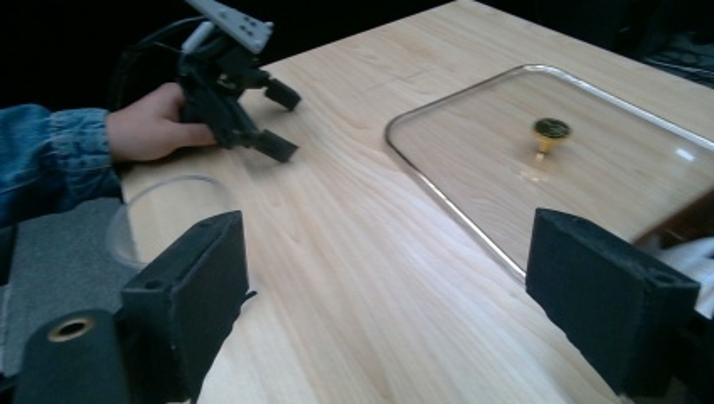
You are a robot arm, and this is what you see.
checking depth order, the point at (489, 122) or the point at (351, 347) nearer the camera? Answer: The point at (351, 347).
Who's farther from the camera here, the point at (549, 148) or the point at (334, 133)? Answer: The point at (334, 133).
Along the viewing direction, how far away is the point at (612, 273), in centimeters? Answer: Roughly 6.9 cm.
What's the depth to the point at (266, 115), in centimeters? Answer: Roughly 44.4 cm.
